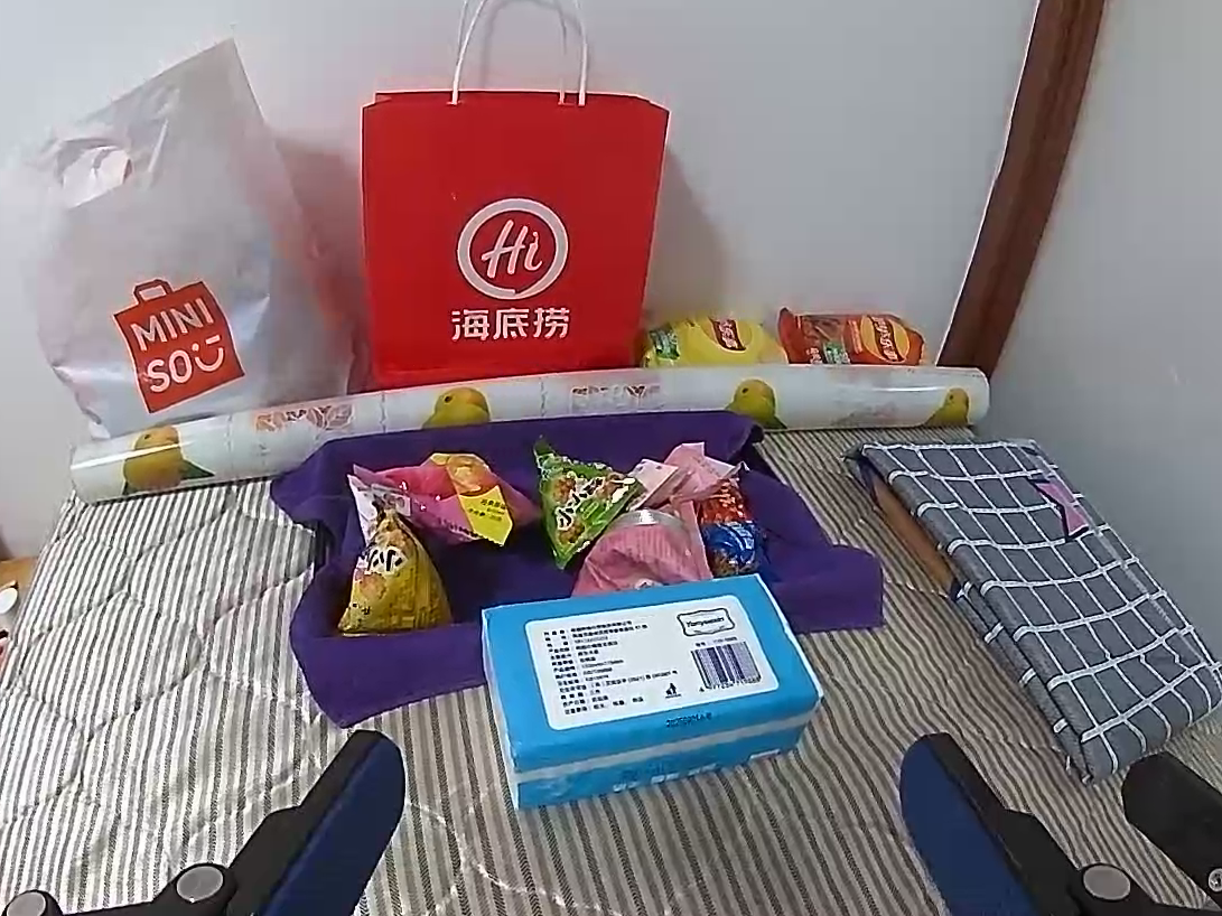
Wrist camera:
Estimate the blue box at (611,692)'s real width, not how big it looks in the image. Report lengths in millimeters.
Roughly 98 mm
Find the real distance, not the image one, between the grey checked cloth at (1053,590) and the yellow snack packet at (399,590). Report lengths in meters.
Roughly 0.464 m
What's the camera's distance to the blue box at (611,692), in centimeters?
Roughly 31.3 cm
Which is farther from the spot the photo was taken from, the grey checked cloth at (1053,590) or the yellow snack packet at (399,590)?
The grey checked cloth
